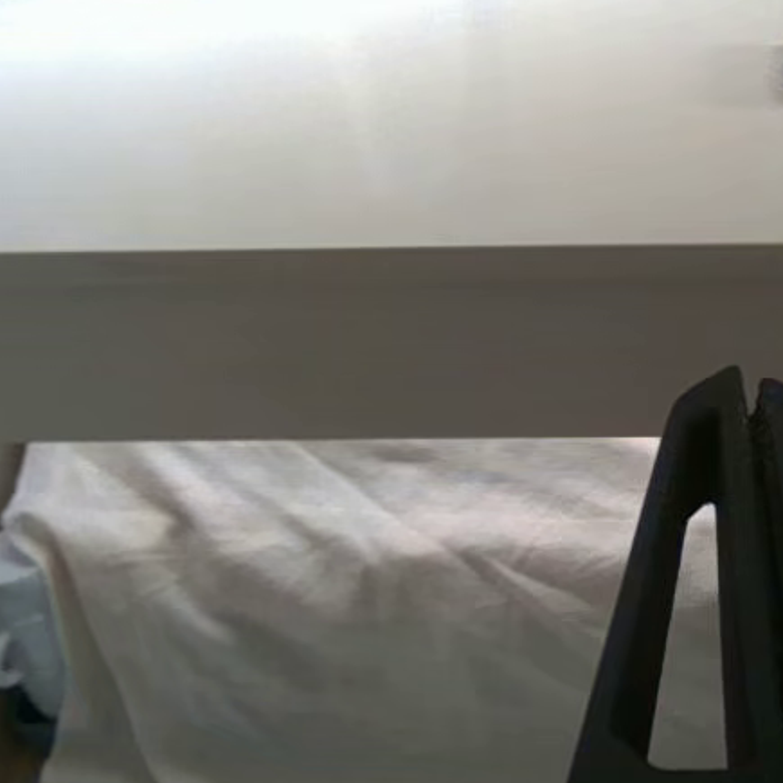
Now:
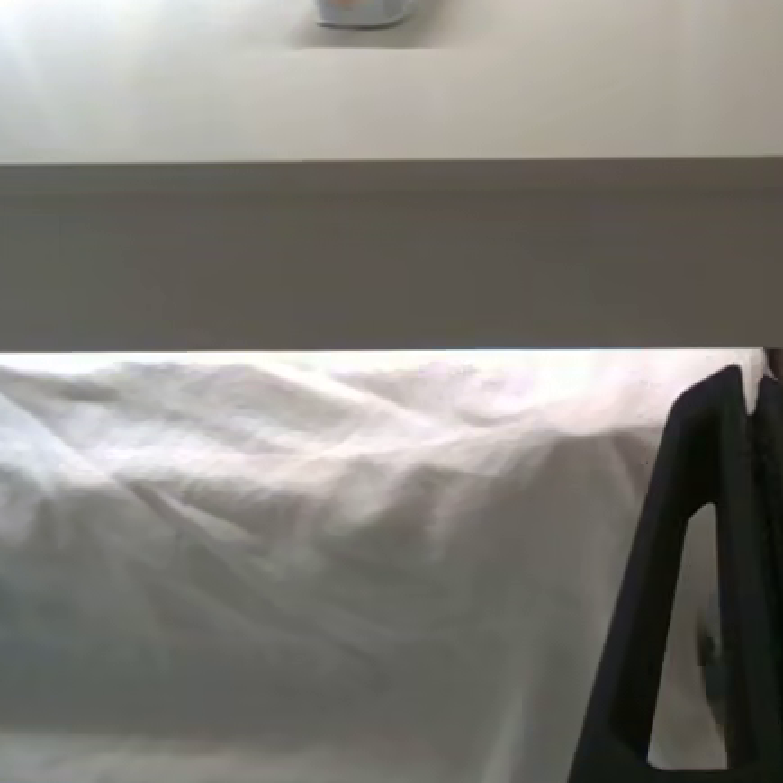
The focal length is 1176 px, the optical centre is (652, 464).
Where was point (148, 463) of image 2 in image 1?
[475, 529]
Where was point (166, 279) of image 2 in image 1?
[681, 366]
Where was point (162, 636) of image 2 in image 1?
[482, 709]
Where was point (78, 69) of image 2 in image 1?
[562, 134]
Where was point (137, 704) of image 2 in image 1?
[449, 779]
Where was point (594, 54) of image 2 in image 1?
out of view
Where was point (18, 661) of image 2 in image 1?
[324, 734]
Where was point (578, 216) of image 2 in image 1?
out of view
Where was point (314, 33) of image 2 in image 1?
out of view
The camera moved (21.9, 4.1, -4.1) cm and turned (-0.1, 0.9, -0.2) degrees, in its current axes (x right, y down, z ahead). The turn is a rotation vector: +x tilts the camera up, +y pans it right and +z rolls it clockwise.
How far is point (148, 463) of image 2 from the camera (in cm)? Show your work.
Same point in image 1: (475, 529)
Lens distortion: small
Corrected for the turn = (475, 529) rotated by (0.1, -0.9, 0.2) degrees = (456, 526)
Shift in x = 456 - 148 = 308 px
Pixels from centre = 456 - 652 = -196 px
Depth = (focal length * move right - pixels from centre * move ahead) / shift = (1176 * 21.9 - (-196) * (-4.1)) / 308 = (25754.4 - 803.6) / 308 = 24950.8 / 308 = 81.0 cm
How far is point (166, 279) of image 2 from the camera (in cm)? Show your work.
Same point in image 1: (681, 366)
Lens distortion: small
Corrected for the turn = (681, 366) rotated by (0.1, -0.9, 0.2) degrees = (663, 364)
Shift in x = 663 - 166 = 497 px
Pixels from centre = 663 - 652 = 11 px
Depth = (focal length * move right - pixels from centre * move ahead) / shift = (1176 * 21.9 - 11 * (-4.1)) / 497 = (25754.4 - (-45.1)) / 497 = 25799.5 / 497 = 51.9 cm
